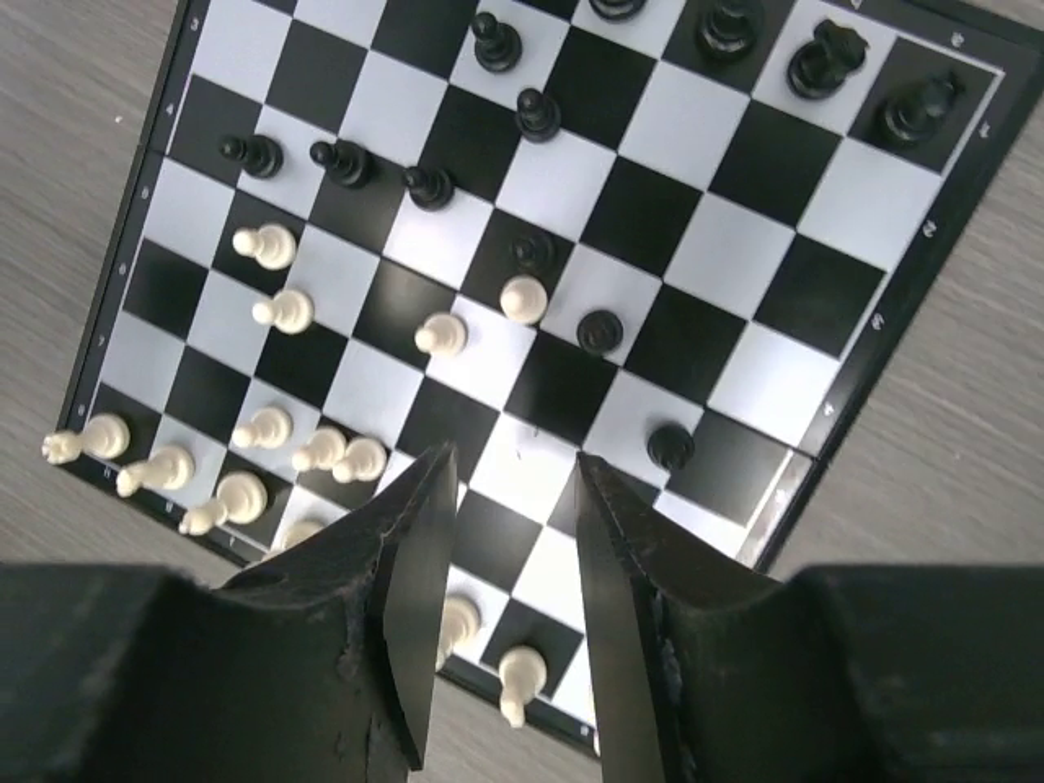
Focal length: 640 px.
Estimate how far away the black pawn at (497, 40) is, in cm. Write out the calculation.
True span: about 1.4 cm
Opposite edges: (475, 44), (519, 38)
Span in pixels = sqrt((519 - 475)^2 + (44 - 38)^2) = 44 px
Distance from the camera = focal length * true span / span in pixels = 640 * 1.4 / 44 = 20.4 cm
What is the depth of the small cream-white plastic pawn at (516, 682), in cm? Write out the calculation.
True span: about 2.6 cm
Opposite edges: (502, 712), (534, 649)
Span in pixels = sqrt((534 - 502)^2 + (712 - 649)^2) = 71 px
Distance from the camera = focal length * true span / span in pixels = 640 * 2.6 / 71 = 23.4 cm
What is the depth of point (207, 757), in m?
0.042
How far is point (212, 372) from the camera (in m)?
0.248
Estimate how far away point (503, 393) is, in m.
0.227
